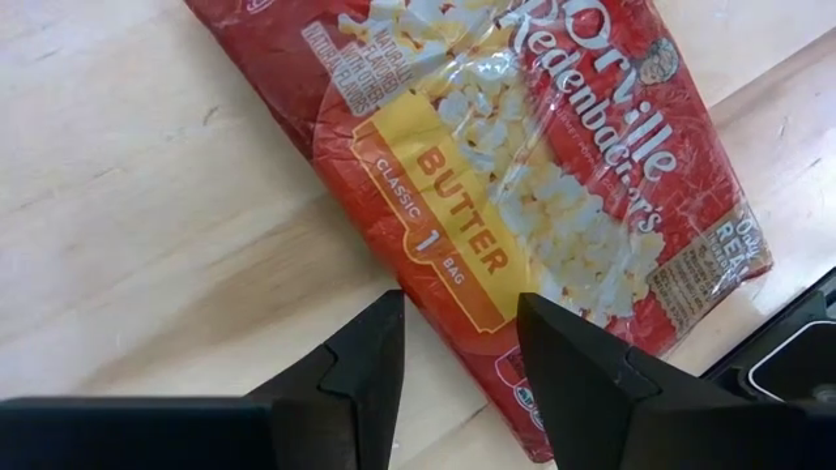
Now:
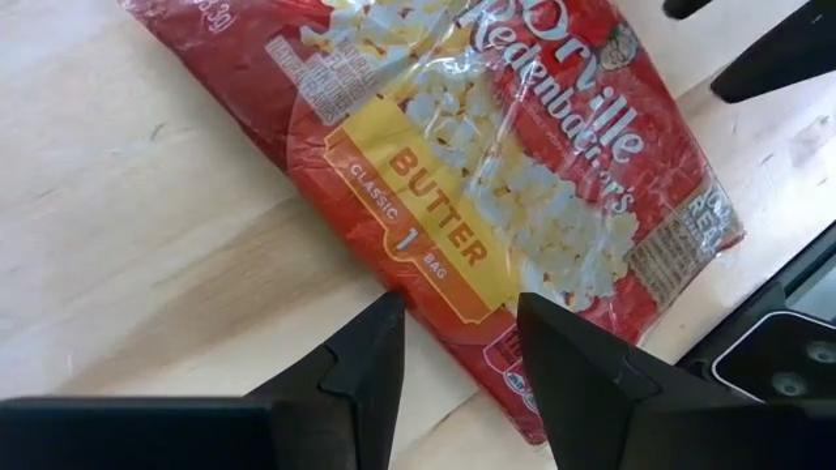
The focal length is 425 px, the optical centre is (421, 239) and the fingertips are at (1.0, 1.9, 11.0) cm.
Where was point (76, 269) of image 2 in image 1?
[125, 250]
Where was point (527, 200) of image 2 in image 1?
[552, 211]
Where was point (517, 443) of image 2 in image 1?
[521, 459]
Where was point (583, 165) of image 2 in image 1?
[612, 180]
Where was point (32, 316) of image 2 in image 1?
[79, 297]
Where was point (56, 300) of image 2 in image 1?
[105, 281]
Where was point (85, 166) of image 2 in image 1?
[141, 147]
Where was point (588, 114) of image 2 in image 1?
[622, 128]
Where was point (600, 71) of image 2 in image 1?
[638, 84]
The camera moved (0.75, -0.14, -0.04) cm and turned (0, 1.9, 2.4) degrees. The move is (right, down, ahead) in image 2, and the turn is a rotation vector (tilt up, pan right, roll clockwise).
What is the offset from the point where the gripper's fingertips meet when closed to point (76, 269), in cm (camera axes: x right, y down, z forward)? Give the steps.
Same point in image 1: (125, 250)
Lens distortion: small, but there's too little parallax to triangulate reliably
Estimated depth ≈ 10.1 cm
Right of the camera = (x − centre x) × depth ÷ focal length = (76 − 421) × 10.1 ÷ 425 = -8.2 cm
Down from the camera = (y − centre y) × depth ÷ focal length = (269 − 239) × 10.1 ÷ 425 = 0.7 cm
Offset = (right, down, depth) − fingertips = (-8.2, 0.7, 10.1) − (1.0, 1.9, 11.0) = (-9.2, -1.2, -0.9) cm
Would the fingertips close on that exact spot? no
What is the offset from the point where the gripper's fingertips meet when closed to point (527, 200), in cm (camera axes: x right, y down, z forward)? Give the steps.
Same point in image 1: (552, 211)
Lens distortion: small
Corrected for the turn = (552, 211) rotated by (0, -1.9, -2.4) degrees = (535, 206)
Disparity in x = 535 − 527 = 8 px, too small to triangulate
Estimated depth ≈ 11.8 cm
Right of the camera = (x − centre x) × depth ÷ focal length = (527 − 421) × 11.8 ÷ 425 = 2.9 cm
Down from the camera = (y − centre y) × depth ÷ focal length = (200 − 239) × 11.8 ÷ 425 = -1.1 cm
Offset = (right, down, depth) − fingertips = (2.9, -1.1, 11.8) − (1.0, 1.9, 11.0) = (1.9, -3.0, 0.8) cm
Would the fingertips close on that exact spot? no
